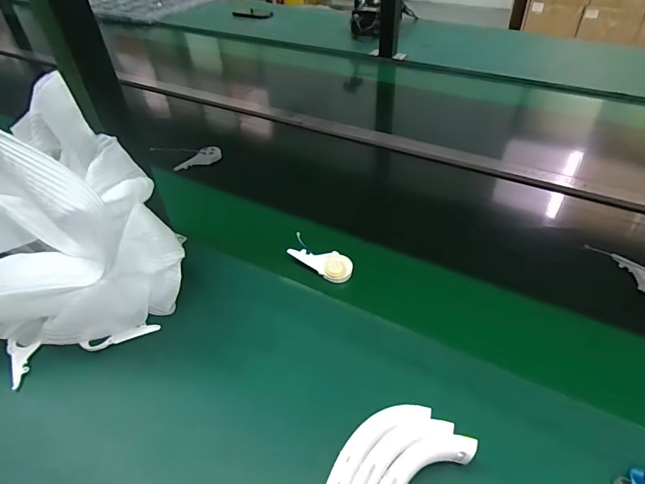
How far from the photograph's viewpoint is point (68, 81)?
0.51 m

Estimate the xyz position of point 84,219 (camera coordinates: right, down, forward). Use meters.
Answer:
(-0.234, -0.022, 0.425)

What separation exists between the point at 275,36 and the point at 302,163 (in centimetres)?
71.8

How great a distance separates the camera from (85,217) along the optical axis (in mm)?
422

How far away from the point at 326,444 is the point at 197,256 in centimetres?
32.0

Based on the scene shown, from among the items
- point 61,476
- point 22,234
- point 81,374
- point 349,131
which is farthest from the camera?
point 349,131

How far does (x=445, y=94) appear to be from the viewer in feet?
7.22

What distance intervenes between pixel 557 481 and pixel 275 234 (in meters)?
0.44

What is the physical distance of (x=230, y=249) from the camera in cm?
61.3

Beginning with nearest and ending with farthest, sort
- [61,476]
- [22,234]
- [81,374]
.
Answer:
[61,476] → [81,374] → [22,234]

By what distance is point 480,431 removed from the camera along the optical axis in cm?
42.4

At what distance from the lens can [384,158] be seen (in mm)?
1400

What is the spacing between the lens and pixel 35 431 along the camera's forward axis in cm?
47.3

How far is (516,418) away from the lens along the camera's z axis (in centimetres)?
44.0

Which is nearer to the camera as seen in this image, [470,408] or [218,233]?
[470,408]

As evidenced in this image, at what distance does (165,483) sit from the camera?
0.41 meters

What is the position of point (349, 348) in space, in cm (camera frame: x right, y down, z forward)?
(3.2, 12.3, 49.3)

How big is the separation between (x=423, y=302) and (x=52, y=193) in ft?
1.51

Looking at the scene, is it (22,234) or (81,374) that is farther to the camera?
(22,234)

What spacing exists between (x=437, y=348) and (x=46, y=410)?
45.5cm

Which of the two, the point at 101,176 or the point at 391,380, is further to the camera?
the point at 101,176

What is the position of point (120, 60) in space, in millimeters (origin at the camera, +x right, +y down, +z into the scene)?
(-1106, -995, 2369)

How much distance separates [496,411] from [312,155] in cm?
104.5
